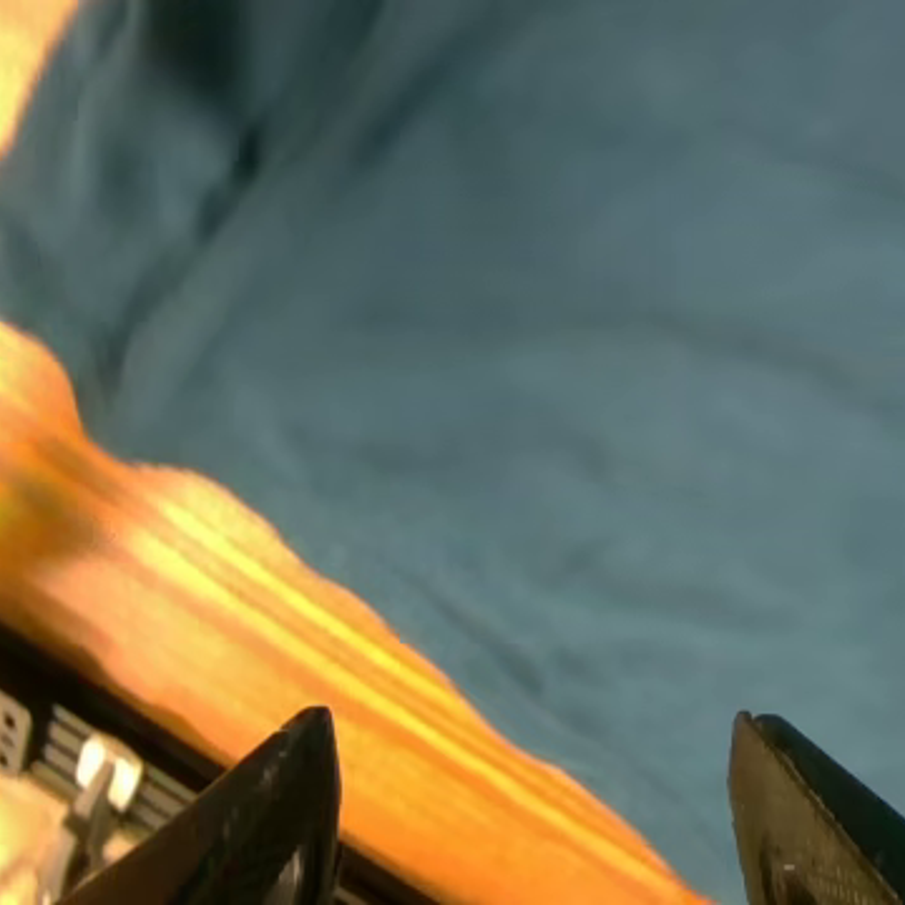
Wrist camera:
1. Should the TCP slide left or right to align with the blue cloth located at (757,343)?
right
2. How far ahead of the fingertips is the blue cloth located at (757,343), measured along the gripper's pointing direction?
~13.2 centimetres
